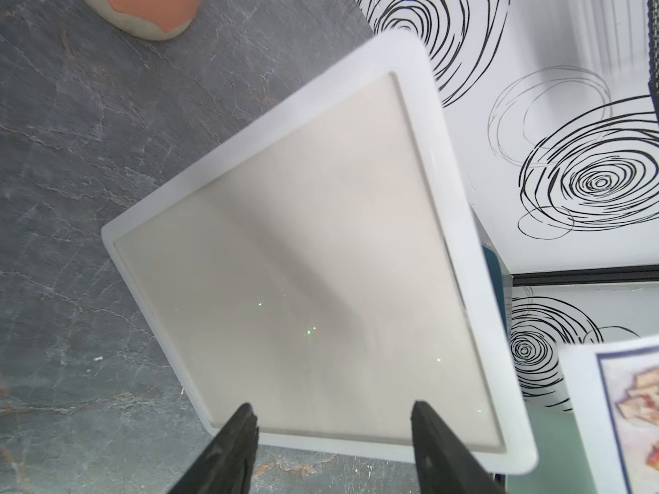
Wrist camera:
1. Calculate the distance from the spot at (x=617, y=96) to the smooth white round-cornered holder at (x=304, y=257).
25.9 inches.
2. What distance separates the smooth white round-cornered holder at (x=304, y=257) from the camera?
5.1 inches.
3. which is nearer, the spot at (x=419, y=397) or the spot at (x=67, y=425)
The spot at (x=419, y=397).
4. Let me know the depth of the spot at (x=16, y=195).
6.6 inches.
